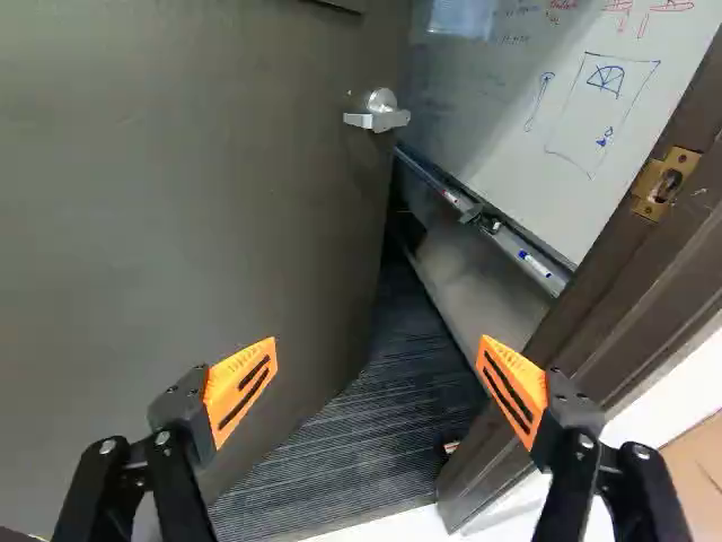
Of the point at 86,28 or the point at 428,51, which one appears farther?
the point at 428,51

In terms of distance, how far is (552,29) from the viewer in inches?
26.92

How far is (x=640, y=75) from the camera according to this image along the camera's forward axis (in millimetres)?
511

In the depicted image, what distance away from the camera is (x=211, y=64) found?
1.098 feet

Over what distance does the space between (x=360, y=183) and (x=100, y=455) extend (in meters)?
0.64

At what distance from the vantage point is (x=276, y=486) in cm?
84.0

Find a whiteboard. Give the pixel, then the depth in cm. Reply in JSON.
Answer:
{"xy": [565, 102], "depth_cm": 67.5}

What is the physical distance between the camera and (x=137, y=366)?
0.43 meters

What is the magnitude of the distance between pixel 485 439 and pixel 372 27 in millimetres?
833

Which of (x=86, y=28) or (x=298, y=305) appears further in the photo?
(x=298, y=305)

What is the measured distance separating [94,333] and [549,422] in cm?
52.7

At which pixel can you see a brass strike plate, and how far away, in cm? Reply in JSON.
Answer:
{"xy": [667, 184], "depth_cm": 25.3}

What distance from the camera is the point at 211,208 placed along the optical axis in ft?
1.36

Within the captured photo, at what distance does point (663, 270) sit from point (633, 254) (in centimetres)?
3.1

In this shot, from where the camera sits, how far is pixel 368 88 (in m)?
0.54

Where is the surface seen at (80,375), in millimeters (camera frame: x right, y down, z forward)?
(-418, 137, 373)

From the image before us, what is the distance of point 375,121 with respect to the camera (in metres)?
0.51

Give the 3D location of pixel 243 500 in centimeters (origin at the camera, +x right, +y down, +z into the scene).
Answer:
(-38.9, 67.0, 80.1)
